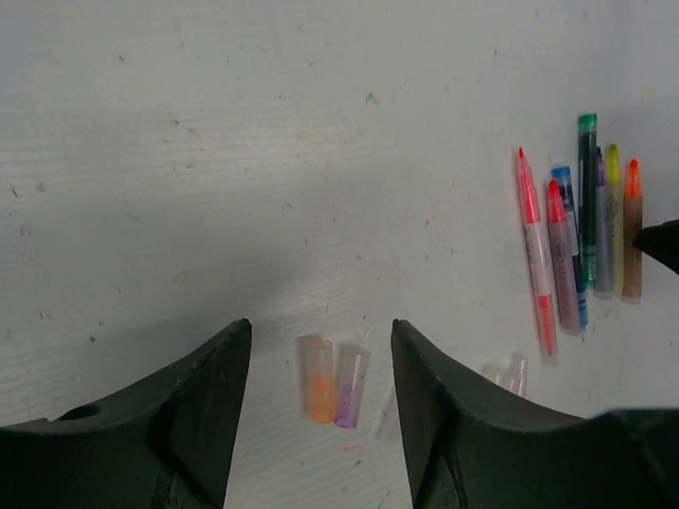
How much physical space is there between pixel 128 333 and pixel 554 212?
242mm

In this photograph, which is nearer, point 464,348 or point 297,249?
point 297,249

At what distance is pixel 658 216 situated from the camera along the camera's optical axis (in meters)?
0.317

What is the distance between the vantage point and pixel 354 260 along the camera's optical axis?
0.668ft

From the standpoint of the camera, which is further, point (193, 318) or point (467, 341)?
point (467, 341)

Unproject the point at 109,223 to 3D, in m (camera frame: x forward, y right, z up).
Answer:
(0.155, -0.090, 0.013)

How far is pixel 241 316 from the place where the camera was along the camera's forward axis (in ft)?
0.597

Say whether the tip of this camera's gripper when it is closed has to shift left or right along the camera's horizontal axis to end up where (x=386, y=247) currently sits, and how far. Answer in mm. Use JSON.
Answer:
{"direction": "right", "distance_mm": 29}

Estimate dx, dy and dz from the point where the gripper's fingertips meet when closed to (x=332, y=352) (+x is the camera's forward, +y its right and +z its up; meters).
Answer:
(0.056, 0.001, -0.022)

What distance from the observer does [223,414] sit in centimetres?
11.1

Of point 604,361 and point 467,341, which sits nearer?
point 467,341

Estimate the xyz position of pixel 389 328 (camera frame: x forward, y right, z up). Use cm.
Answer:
(21.8, 2.3, -3.7)

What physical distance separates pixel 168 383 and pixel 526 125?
238mm

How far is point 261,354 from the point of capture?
0.618 ft

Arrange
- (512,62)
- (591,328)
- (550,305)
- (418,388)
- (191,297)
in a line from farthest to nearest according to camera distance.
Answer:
(591,328)
(550,305)
(512,62)
(191,297)
(418,388)

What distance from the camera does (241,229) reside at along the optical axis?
178 mm

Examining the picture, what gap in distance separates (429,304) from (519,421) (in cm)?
16.5

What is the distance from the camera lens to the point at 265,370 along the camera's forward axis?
0.624ft

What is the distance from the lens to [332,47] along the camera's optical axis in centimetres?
18.5

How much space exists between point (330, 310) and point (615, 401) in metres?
0.267

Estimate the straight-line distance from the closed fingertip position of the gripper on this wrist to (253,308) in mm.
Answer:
49

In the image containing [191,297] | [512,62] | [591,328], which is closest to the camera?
[191,297]

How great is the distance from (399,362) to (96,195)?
0.410ft

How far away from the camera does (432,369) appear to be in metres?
0.097

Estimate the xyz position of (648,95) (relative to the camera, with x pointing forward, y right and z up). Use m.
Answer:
(0.293, 0.217, 0.116)

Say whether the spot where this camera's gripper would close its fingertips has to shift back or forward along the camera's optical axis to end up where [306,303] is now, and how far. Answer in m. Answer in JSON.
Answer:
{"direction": "forward", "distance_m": 0.047}

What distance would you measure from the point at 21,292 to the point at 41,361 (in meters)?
0.027
